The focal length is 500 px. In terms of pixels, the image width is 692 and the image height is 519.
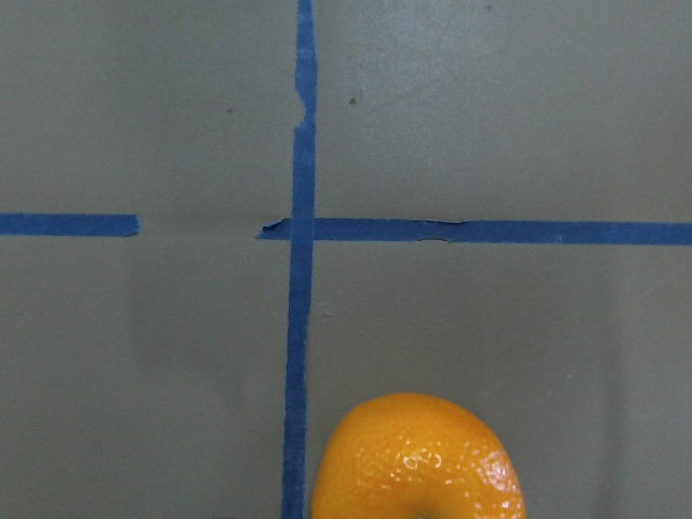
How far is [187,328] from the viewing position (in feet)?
0.711

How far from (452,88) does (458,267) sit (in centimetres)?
7.9

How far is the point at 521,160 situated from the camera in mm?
217

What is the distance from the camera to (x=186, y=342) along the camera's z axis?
0.709 ft

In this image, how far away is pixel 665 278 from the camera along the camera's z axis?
213 mm

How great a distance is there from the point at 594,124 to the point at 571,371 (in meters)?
0.107

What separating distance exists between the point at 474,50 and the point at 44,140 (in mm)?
195

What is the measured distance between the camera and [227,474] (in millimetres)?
213

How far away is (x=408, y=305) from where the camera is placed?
0.215 metres

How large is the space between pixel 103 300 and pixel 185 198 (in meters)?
0.057

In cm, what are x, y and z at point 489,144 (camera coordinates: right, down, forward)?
(6.2, -4.9, 21.8)

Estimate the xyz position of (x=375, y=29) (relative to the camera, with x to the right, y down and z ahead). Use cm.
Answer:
(1.3, -10.1, 22.2)

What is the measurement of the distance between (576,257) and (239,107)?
161 millimetres

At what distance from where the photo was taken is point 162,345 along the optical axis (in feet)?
0.710

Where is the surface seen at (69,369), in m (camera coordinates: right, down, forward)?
(-0.121, 0.048, 0.217)

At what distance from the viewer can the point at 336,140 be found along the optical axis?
219 mm

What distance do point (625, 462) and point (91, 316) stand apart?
0.236 m

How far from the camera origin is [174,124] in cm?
22.1
